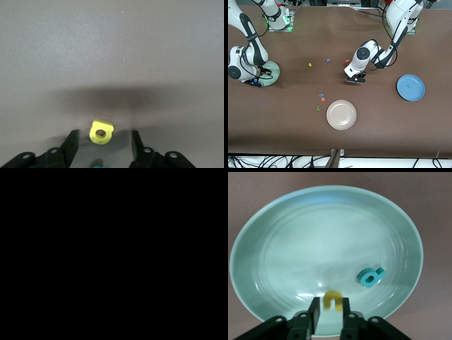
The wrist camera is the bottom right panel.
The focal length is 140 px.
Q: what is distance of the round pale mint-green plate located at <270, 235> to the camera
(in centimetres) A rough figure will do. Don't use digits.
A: thirteen centimetres
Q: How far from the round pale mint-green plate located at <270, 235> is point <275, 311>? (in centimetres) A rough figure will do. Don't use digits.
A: ten centimetres
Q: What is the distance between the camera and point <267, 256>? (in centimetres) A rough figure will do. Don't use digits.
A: fourteen centimetres
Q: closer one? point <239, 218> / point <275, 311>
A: point <239, 218>
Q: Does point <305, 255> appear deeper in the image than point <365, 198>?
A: yes
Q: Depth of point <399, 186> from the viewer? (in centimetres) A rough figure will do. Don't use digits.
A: thirteen centimetres
